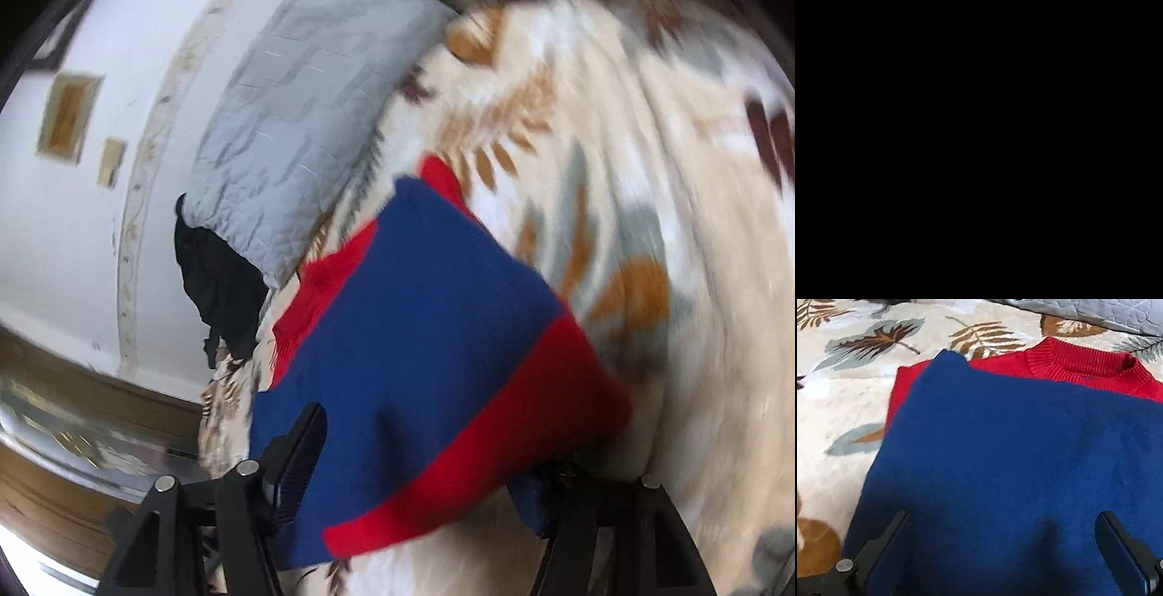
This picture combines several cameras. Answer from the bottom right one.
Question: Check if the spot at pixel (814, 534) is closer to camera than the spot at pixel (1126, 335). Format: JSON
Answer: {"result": true}

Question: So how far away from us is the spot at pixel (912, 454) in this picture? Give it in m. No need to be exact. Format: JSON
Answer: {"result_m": 0.17}

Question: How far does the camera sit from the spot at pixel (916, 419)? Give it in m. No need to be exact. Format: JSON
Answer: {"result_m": 0.19}

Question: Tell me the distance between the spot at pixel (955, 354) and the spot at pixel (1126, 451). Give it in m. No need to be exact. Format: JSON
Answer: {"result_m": 0.19}

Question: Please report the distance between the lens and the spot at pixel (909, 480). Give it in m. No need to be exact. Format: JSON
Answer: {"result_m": 0.16}

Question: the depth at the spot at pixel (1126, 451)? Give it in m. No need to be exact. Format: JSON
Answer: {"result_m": 0.18}

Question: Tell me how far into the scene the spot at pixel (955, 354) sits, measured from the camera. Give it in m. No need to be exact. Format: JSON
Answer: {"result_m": 0.24}

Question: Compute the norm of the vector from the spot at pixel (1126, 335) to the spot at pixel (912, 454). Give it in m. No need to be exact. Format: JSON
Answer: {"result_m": 0.41}

